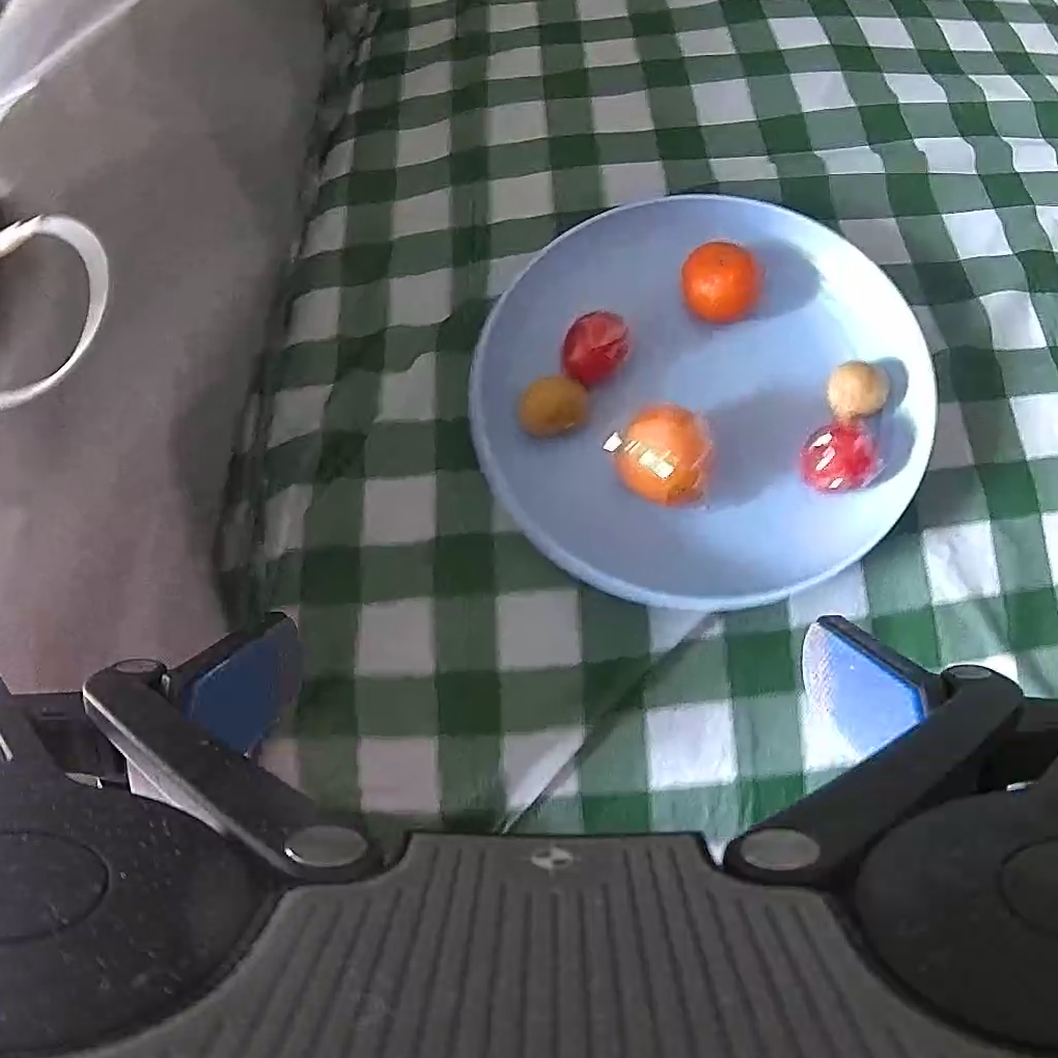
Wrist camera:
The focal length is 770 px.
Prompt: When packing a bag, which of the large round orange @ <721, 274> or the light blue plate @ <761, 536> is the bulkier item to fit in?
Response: The light blue plate

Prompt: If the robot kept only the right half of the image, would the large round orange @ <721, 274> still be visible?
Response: Yes

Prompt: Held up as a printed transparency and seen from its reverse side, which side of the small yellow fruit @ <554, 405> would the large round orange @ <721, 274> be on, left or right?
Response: Left

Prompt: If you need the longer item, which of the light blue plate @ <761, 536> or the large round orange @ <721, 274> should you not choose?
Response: The large round orange

